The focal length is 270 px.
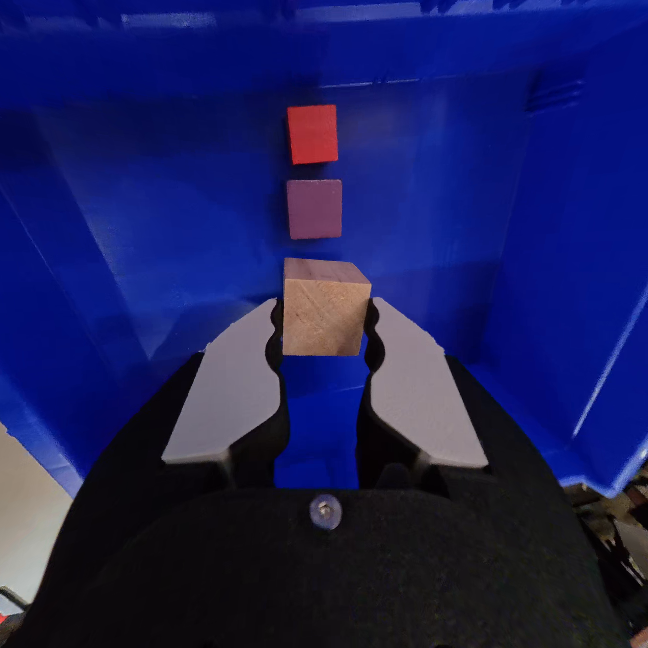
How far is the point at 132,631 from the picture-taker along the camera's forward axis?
0.037m

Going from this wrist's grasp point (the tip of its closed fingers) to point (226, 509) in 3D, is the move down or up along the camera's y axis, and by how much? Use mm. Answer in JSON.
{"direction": "down", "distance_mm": 44}

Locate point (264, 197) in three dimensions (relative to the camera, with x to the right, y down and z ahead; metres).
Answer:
(-0.031, -0.066, 0.142)

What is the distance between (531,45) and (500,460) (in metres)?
0.155

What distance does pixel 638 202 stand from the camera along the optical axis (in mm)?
110

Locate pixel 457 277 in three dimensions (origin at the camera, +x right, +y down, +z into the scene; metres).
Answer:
(0.090, -0.031, 0.184)

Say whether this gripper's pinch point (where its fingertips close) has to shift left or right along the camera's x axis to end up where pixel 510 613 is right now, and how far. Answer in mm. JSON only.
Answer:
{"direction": "right", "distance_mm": 26}

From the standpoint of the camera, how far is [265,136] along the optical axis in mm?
130

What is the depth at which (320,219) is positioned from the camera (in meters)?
0.127

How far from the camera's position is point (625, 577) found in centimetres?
172.8

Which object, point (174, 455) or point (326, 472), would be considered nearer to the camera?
point (174, 455)

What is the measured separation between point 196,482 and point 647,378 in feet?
0.595

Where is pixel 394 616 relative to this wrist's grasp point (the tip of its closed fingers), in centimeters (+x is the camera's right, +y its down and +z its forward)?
(0.9, 5.2, -10.5)

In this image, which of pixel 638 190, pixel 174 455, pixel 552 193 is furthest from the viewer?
pixel 552 193

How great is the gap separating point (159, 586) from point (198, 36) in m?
0.131

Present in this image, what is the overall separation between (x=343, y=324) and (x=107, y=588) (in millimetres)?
105

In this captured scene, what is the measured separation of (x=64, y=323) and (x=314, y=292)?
13.7cm

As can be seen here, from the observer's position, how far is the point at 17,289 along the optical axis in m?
0.124

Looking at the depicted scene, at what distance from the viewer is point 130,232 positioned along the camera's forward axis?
0.458 ft

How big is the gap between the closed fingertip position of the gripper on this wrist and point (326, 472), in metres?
0.101

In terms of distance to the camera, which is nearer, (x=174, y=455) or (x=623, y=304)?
(x=174, y=455)

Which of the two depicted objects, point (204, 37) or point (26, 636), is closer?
point (26, 636)

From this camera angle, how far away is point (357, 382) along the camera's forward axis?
0.213 m

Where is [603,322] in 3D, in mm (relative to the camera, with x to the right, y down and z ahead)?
(134, -1, 130)

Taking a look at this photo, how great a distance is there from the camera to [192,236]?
0.145 meters

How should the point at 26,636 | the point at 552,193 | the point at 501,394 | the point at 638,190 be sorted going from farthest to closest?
the point at 501,394 → the point at 552,193 → the point at 638,190 → the point at 26,636

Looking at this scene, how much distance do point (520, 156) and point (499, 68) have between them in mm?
46
